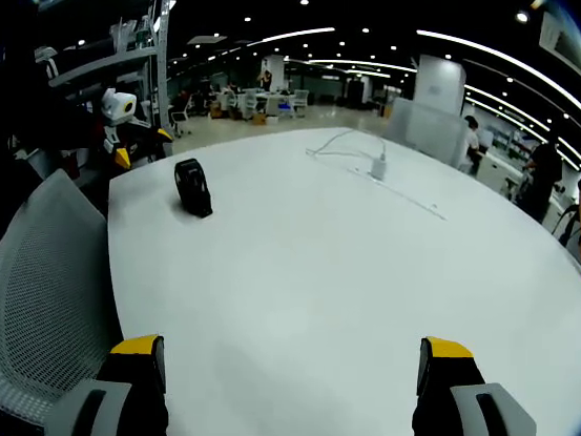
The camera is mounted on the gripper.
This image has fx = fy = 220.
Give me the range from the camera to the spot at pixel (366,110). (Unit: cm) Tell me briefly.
It's about 510.3 cm away.

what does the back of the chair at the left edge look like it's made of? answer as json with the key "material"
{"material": "mesh"}

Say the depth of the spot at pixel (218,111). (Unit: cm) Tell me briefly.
The camera is 423.4 cm from the spot at pixel (218,111).

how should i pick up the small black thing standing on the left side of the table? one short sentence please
close the fingers gently around its sides and lift it straight up.

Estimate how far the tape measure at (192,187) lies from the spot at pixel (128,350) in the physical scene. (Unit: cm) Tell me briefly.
That's roughly 31.4 cm.

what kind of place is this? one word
office

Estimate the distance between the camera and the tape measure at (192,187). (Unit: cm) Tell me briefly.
Estimated at 34.9 cm.

